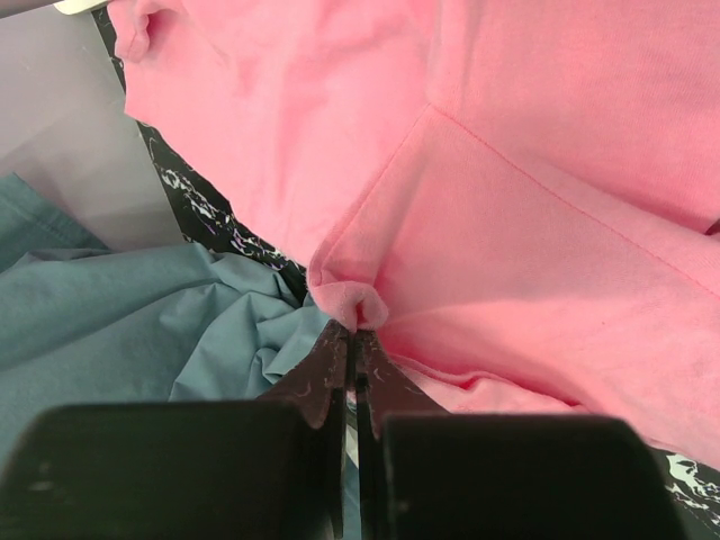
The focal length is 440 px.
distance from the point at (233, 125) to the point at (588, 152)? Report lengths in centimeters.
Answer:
27
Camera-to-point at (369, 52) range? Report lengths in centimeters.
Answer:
22
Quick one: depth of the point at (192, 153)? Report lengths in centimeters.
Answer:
41
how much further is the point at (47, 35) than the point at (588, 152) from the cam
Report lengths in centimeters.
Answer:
23
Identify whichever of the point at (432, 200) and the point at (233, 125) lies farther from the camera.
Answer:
point at (233, 125)
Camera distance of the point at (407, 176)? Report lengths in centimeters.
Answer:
21
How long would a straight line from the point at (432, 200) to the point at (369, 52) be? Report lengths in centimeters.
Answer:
8
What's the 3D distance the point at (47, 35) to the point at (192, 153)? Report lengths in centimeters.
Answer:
16
